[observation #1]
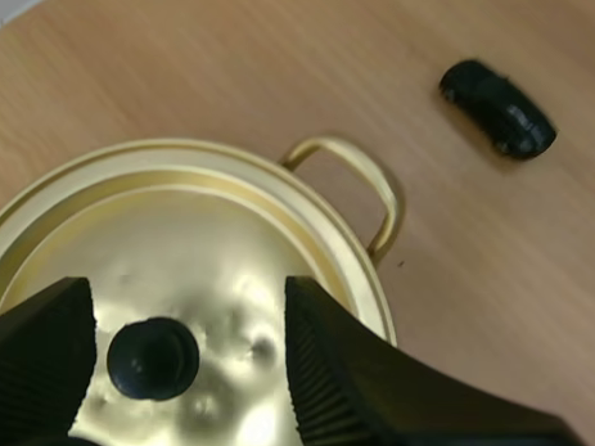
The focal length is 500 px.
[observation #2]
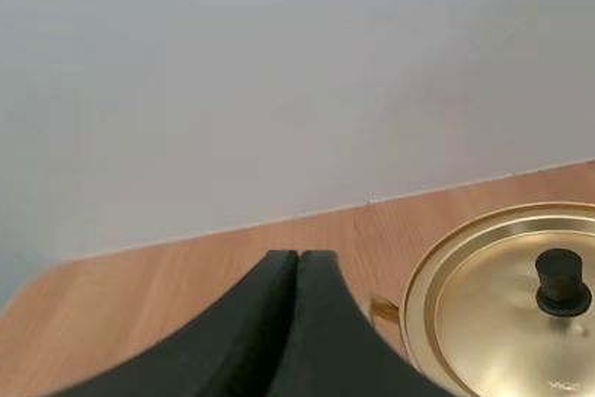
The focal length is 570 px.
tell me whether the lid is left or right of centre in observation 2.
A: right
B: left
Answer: A: right
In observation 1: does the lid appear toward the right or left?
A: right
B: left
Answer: B: left
